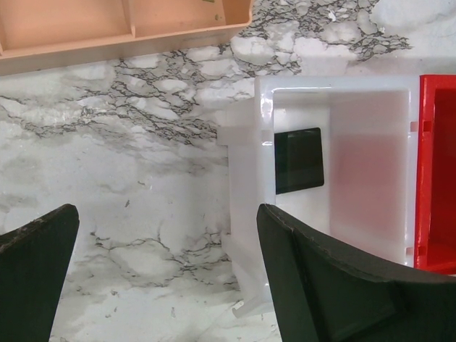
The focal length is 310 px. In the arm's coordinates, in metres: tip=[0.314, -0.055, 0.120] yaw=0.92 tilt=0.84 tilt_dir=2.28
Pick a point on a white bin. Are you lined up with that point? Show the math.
White bin: pixel (362, 109)
Where the gripper would land if lowered vertically: (143, 188)
Error right in the image ≈ 0.171 m
Error up in the image ≈ 0.063 m
Image right, in the arm's axes = (cos(yaw), sin(yaw)) = (cos(0.92), sin(0.92)) = (0.606, 0.796)
Image up, in the arm's axes = (-sin(yaw), cos(yaw)) = (-0.796, 0.606)
Move = error right × image right + error up × image up = 0.171 × (0.606, 0.796) + 0.063 × (-0.796, 0.606) = (0.053, 0.174) m
Target = tip + move = (0.314, -0.055) + (0.053, 0.174) = (0.367, 0.119) m
Distance to move = √(0.053² + 0.174²) = 0.182 m
Lined up (within 0.02 m)? 0.182 ≥ 0.02, so no
